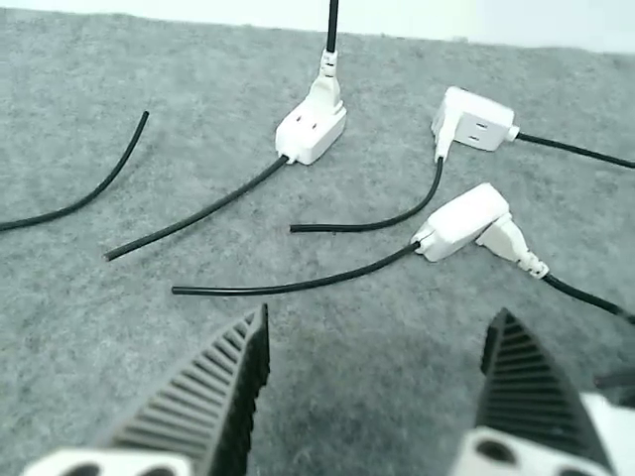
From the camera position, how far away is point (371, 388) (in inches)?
7.61

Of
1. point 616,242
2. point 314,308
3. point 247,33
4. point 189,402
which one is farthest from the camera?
point 247,33

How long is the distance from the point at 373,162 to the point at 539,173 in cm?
10.3

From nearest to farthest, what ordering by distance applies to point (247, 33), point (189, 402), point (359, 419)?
point (189, 402), point (359, 419), point (247, 33)

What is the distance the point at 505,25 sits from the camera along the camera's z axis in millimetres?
389

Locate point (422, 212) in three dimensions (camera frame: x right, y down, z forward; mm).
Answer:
(60, -16, 252)

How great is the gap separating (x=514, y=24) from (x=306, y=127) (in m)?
0.25

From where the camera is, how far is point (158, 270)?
0.21 m

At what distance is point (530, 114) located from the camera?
316mm

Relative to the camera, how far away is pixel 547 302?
0.746ft

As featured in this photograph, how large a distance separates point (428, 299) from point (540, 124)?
0.569 ft

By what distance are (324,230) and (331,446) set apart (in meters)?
0.10

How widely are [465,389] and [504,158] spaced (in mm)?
154

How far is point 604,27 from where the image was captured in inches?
15.66

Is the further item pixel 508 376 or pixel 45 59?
pixel 45 59

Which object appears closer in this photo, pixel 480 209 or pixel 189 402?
pixel 189 402

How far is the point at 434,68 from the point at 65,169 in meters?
0.26

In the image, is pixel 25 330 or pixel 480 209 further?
pixel 480 209

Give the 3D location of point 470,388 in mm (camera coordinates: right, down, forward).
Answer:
(69, 65, 198)

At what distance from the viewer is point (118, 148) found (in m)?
0.25

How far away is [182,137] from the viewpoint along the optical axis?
264 millimetres

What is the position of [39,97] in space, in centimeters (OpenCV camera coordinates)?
(-16.6, -8.6, 27.0)

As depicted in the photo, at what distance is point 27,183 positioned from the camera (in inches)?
9.16
